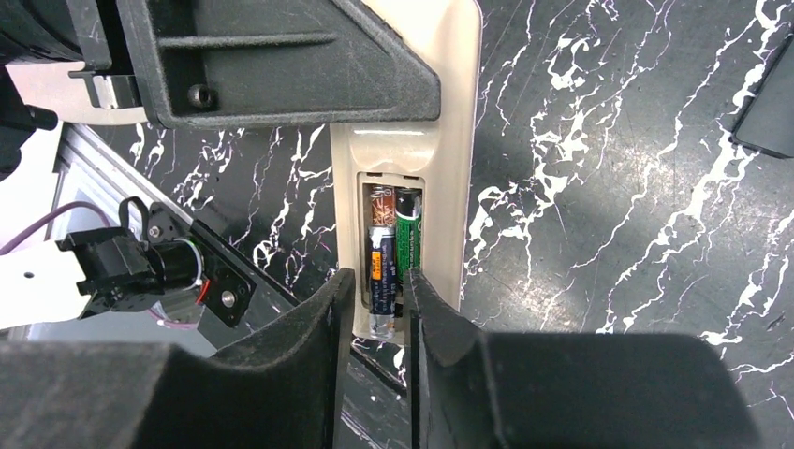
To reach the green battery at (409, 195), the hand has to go right.
